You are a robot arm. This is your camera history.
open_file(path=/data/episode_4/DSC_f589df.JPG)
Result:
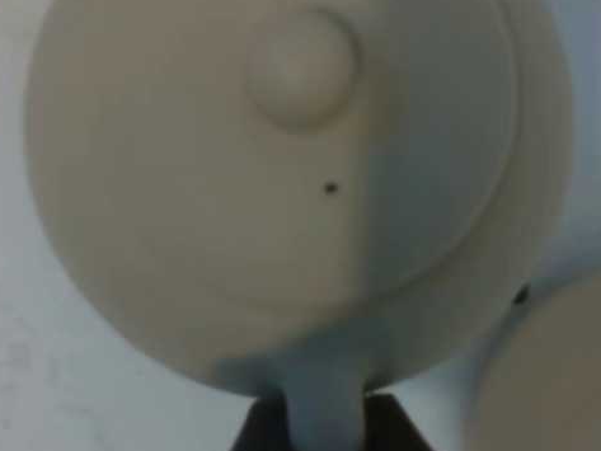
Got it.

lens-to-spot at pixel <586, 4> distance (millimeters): 239
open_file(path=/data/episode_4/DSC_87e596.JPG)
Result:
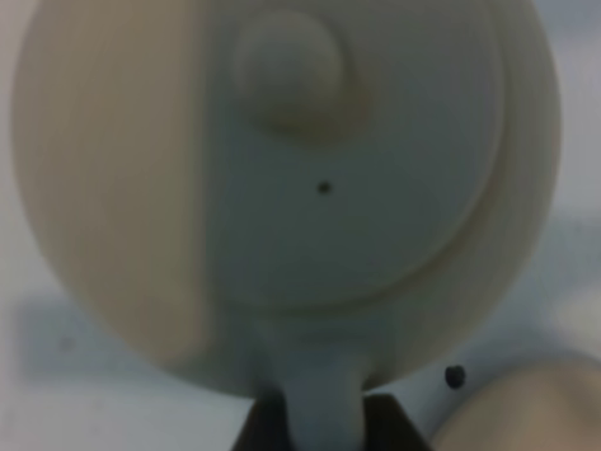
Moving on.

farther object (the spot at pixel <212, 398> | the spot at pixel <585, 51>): spot at pixel <585, 51>
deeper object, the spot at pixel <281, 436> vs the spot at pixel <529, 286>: spot at pixel <529, 286>
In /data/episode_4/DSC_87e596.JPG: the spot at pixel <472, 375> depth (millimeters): 260
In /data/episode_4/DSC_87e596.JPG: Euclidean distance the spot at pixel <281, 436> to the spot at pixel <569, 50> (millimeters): 206
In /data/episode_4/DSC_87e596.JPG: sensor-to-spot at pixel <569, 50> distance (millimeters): 264
